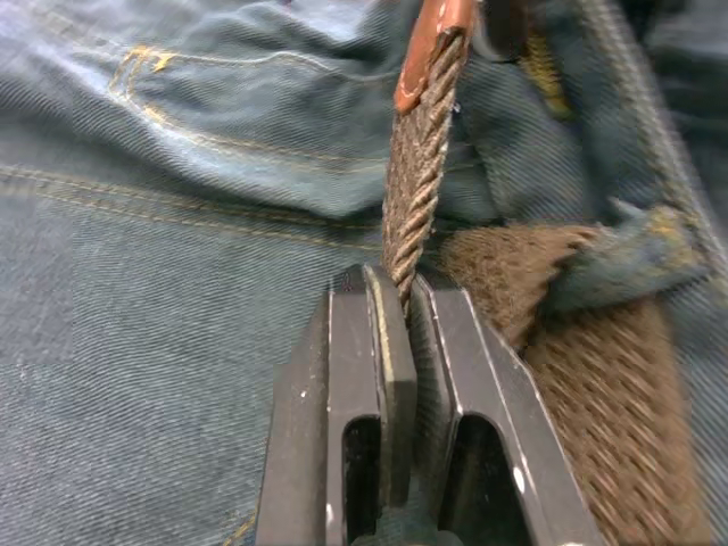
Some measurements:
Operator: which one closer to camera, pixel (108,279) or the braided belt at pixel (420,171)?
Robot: the braided belt at pixel (420,171)
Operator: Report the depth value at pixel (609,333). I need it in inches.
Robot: 3.4 in
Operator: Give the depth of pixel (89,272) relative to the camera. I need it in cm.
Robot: 13.4 cm
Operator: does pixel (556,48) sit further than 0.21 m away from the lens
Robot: no
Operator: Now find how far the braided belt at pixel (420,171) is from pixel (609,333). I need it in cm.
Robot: 4.9 cm
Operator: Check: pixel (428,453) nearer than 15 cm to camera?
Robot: yes
